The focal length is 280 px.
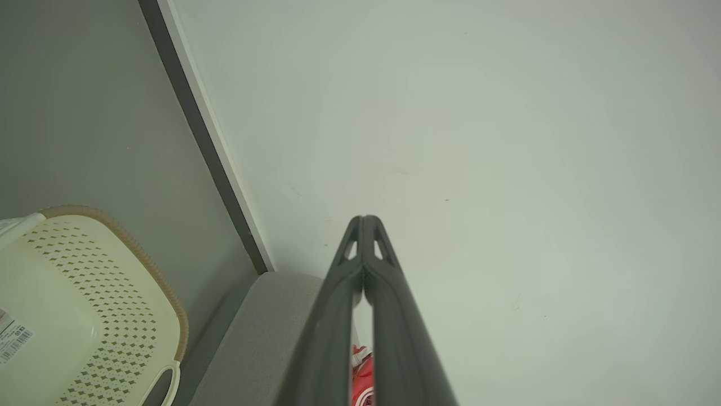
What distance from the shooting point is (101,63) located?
406 mm

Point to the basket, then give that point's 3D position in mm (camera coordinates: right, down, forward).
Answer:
(84, 316), at (-395, 146, 363)

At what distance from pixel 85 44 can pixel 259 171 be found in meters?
0.354

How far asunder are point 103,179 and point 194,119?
21.6cm

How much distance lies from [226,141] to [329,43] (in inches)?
12.34

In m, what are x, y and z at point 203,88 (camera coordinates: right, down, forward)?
(-0.323, -0.255, 0.542)

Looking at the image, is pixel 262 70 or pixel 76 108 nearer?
pixel 76 108

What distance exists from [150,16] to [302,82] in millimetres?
297

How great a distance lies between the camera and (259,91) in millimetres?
542

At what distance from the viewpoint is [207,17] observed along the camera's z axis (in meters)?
0.476

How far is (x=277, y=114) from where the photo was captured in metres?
0.562

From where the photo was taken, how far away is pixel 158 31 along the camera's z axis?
1.575 ft

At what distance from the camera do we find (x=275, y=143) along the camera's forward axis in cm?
59.3

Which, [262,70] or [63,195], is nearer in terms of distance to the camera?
[63,195]

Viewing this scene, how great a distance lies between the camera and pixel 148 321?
36.4cm

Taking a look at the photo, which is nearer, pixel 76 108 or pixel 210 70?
pixel 76 108

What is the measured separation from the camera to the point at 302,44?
480 mm

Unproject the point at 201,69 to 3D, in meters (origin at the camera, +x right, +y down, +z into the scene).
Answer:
(-0.317, -0.286, 0.523)
